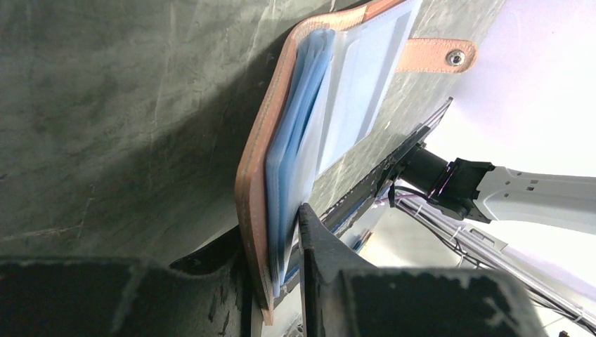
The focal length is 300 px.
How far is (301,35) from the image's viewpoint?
4.08 inches

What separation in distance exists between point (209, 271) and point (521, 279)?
0.90 metres

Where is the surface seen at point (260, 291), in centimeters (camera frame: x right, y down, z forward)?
(-1.2, 4.1, 10.2)

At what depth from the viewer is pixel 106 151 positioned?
7.2cm

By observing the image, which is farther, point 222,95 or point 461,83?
point 461,83

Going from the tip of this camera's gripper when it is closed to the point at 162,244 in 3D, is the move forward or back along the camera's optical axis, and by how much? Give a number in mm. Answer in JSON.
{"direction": "back", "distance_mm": 39}

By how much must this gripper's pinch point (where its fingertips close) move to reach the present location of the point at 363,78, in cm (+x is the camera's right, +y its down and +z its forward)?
(4.1, -6.6, 1.1)

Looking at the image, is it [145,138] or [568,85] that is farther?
[568,85]

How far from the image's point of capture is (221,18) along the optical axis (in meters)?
0.08

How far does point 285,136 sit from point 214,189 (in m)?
0.04

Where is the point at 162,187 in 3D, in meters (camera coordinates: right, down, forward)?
(-0.042, 0.005, 0.094)

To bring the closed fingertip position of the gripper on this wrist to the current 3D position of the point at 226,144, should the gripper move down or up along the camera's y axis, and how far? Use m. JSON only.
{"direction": "up", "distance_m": 0.027}

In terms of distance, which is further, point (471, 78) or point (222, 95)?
point (471, 78)

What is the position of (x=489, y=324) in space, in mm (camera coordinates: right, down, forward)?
(19, 16, 30)

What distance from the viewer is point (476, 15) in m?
0.36

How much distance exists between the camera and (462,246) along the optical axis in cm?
80.6

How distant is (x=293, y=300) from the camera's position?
37.3 centimetres

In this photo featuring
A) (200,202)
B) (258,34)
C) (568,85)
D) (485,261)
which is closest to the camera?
(258,34)

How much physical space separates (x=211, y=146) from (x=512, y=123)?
0.74 m

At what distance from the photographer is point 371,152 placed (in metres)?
0.31

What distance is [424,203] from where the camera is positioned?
2.700ft

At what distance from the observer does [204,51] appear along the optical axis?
79mm

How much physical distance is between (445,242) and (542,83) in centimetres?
44.1

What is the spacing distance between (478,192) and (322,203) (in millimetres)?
270

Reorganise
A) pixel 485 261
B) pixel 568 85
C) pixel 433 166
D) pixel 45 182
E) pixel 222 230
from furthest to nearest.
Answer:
pixel 485 261
pixel 568 85
pixel 433 166
pixel 222 230
pixel 45 182

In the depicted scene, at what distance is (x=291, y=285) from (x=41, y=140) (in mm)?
301

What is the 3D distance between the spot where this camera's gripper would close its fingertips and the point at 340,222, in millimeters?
238
